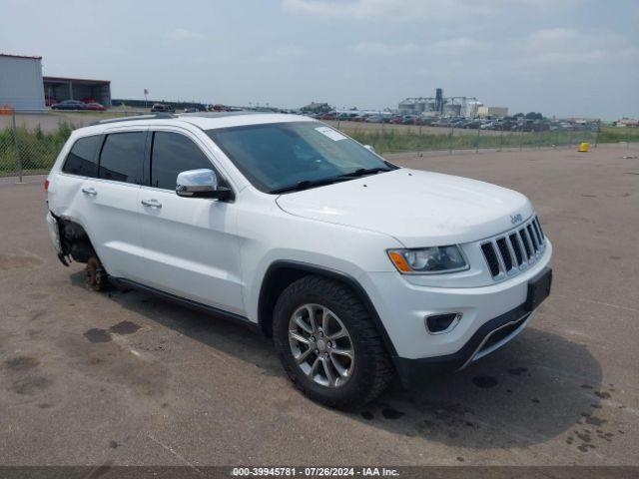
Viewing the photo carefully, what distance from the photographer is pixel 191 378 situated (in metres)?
3.99

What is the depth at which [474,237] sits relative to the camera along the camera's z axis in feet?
10.5

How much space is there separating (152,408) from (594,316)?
3.79 metres

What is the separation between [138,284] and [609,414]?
363cm

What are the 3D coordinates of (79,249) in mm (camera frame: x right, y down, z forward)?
(-2339, 102, 5613)

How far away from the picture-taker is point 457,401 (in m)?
3.65

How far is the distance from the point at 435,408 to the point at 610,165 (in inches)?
856

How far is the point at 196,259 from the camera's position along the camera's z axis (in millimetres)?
4172

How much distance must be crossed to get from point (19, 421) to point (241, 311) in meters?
1.48

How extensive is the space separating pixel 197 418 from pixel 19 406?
117 cm

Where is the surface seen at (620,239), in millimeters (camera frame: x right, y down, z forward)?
(4310, -7, 8250)

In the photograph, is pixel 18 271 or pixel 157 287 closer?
pixel 157 287

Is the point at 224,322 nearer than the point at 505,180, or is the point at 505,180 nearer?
the point at 224,322

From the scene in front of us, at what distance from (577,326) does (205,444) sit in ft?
10.8

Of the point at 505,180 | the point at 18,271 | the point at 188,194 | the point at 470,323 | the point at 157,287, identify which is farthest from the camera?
the point at 505,180

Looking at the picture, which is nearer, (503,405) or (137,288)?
(503,405)

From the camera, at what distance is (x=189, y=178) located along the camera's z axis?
374 cm

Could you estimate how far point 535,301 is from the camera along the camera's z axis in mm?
3502

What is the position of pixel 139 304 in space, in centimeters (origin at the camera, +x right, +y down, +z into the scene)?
(-171, 62, 546)

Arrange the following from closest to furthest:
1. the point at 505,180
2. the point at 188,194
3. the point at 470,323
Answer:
the point at 470,323 < the point at 188,194 < the point at 505,180

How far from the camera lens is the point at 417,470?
9.71 feet

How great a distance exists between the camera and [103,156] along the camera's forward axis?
514cm

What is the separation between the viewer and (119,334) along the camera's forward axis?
15.6 feet
